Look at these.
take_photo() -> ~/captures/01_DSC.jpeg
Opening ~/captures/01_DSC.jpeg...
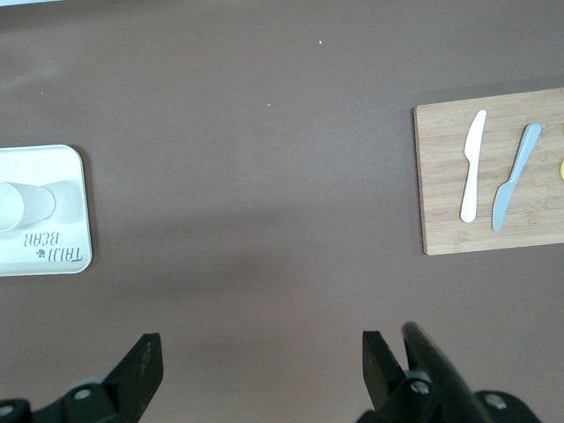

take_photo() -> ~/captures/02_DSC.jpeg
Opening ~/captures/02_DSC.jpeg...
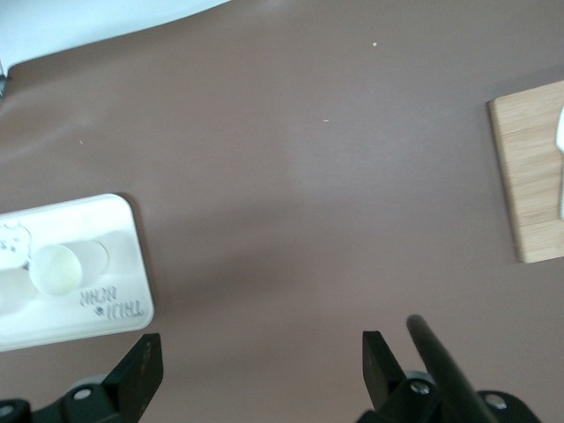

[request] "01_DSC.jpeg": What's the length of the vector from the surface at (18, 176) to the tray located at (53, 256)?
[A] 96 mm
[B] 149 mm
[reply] [B]
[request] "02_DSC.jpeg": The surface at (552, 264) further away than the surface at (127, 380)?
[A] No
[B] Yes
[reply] [B]
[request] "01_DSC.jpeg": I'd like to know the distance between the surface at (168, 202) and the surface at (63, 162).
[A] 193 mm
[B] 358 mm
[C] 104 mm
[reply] [A]
